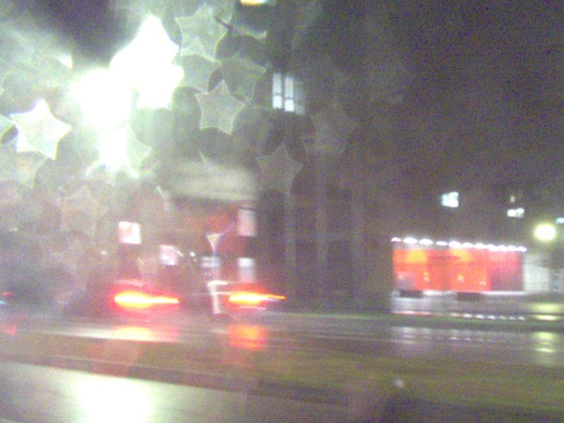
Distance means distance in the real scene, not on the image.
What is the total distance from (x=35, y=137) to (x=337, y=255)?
25.0 meters

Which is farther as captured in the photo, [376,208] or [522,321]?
[376,208]

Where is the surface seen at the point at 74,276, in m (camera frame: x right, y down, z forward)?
(-14.62, 4.52, 49.38)

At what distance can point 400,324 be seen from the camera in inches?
913

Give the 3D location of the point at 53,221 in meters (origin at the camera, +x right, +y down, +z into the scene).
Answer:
(-16.72, 0.73, 51.50)

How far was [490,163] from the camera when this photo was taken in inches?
971

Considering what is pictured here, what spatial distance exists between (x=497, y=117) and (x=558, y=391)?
17725 mm

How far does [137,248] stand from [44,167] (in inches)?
382

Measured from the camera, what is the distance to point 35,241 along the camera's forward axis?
52866mm

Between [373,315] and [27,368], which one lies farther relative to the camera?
[373,315]

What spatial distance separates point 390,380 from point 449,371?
109cm

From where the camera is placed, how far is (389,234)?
192 feet

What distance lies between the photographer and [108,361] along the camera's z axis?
10913 millimetres

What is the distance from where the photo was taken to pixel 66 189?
166 feet

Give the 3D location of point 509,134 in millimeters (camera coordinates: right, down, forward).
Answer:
(6785, -2200, 21431)

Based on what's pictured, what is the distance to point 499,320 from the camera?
25817 millimetres

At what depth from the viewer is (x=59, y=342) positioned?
14696 millimetres

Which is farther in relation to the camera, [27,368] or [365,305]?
[365,305]

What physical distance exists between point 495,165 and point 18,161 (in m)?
31.5

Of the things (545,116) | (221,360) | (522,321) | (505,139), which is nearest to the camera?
(221,360)

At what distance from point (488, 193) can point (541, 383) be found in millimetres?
18389

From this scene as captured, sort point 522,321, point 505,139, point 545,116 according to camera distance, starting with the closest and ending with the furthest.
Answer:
point 505,139, point 545,116, point 522,321

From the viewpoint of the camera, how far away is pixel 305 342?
16.4 meters
